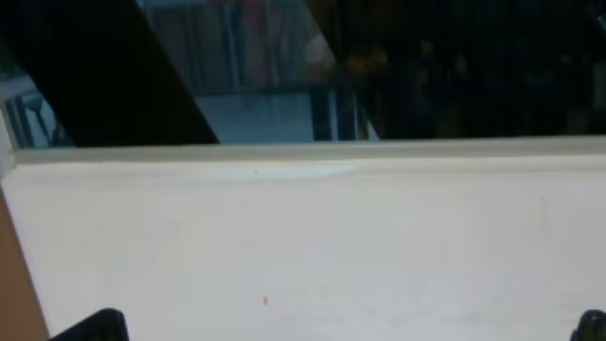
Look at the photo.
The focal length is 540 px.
The camera is separated from the point at (507, 229) by 63.1 centimeters.
In the depth comparison of the point at (35, 28) and the point at (500, 98), the closer one is the point at (500, 98).
The distance of the point at (507, 229) from the point at (500, 98) is about 15.7 centimeters.
From where the picture was taken, the point at (182, 186) is about 69.7 centimeters away.
In this image, the depth of the point at (371, 100) is roughly 64.6 centimeters.
